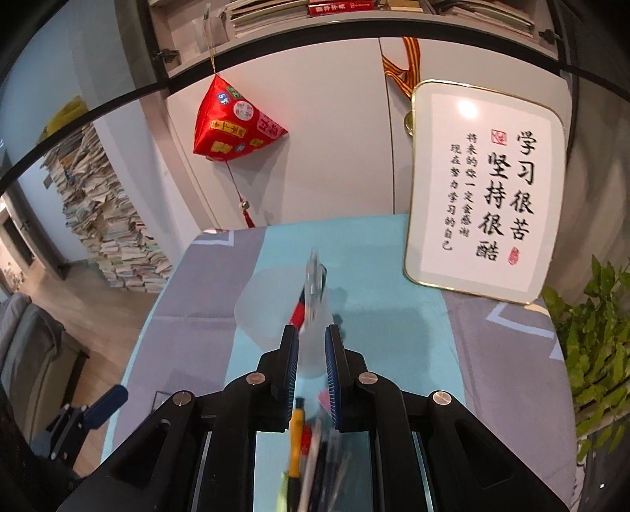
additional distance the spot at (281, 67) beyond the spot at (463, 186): 155 mm
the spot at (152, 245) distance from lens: 879 mm
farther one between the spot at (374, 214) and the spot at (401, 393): The spot at (374, 214)
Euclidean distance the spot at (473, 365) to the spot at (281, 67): 586 mm
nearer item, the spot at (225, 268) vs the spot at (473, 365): The spot at (473, 365)
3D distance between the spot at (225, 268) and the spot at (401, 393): 344 mm
